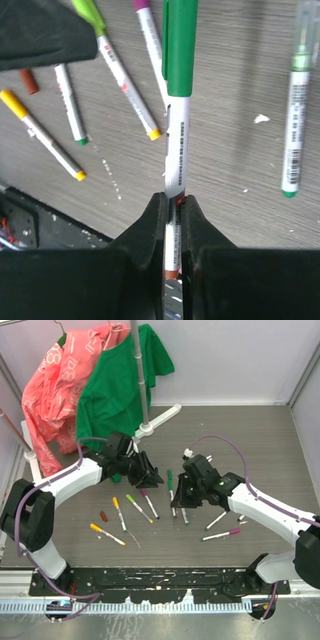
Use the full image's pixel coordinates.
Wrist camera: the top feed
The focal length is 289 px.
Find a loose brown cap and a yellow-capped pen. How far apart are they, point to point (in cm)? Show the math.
Loose brown cap: at (29, 81), depth ≈ 31.2 cm
Yellow-capped pen: at (40, 137), depth ≈ 33.3 cm
Offset in the image plane ≈ 5.9 cm
Depth offset = 33.3 - 31.2 = 2.1 cm
Total distance = √(offset in the image plane² + depth offset²) = √(5.9² + 2.1²) = 6.3 cm
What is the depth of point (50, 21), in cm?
9.8
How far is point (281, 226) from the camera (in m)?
0.242
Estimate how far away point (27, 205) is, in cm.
41.3
